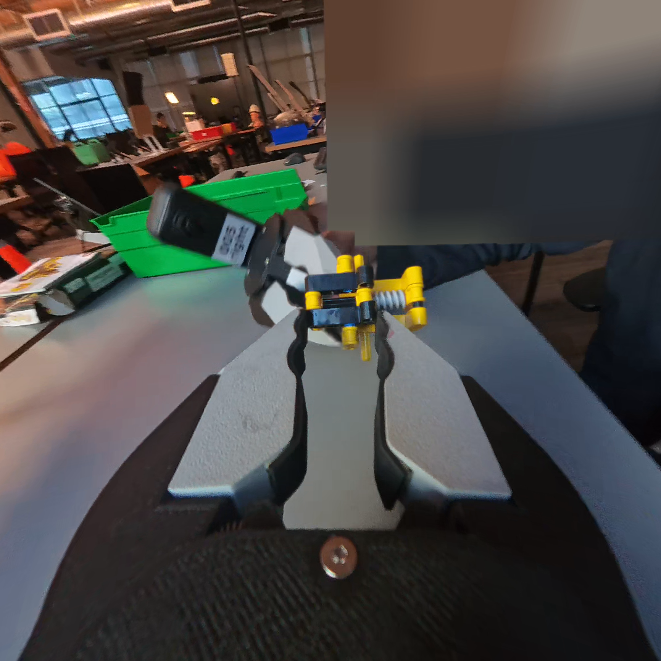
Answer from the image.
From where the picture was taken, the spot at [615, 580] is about 5 cm away.
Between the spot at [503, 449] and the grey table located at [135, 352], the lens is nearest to the spot at [503, 449].
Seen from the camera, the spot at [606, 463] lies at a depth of 17 cm.
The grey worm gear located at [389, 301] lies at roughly 14 cm from the camera.
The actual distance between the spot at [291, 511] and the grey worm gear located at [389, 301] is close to 14 cm.
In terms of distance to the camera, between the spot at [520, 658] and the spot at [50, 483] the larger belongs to the spot at [50, 483].
